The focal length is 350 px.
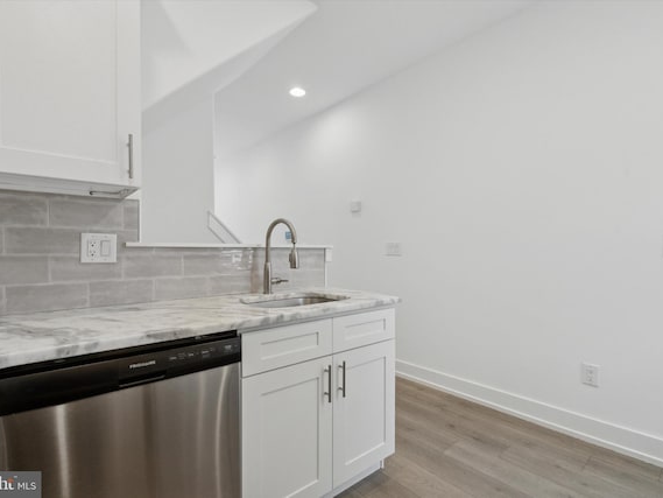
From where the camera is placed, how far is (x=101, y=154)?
1.23 metres

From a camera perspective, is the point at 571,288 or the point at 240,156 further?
the point at 240,156

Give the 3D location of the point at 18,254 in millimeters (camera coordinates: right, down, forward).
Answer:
(-1159, 22, 1311)

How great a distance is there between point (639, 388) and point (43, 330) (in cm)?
270

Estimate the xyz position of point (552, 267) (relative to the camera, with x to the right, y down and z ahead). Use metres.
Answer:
(1.40, 0.12, 2.22)

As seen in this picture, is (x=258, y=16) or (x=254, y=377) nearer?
(x=254, y=377)

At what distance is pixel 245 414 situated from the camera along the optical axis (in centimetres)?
123

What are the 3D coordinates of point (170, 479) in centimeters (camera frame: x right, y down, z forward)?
(-49, 70, 108)

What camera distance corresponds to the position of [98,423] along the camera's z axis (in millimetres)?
950

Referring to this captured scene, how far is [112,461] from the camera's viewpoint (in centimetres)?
97

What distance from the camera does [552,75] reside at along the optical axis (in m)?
2.22

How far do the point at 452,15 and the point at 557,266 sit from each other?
181 centimetres

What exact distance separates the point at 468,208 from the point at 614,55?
1.18 metres

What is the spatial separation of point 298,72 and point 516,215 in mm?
2237

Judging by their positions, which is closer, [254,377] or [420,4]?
[254,377]

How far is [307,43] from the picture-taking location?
2757 mm

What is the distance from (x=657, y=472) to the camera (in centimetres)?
175

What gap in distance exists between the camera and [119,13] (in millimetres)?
1240

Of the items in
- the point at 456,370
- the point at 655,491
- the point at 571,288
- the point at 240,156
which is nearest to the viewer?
the point at 655,491

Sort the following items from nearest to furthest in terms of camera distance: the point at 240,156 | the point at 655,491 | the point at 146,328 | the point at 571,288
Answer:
1. the point at 146,328
2. the point at 655,491
3. the point at 571,288
4. the point at 240,156

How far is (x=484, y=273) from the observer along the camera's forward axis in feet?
8.46

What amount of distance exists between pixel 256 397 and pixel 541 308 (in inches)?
75.6

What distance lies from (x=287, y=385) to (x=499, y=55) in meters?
2.59
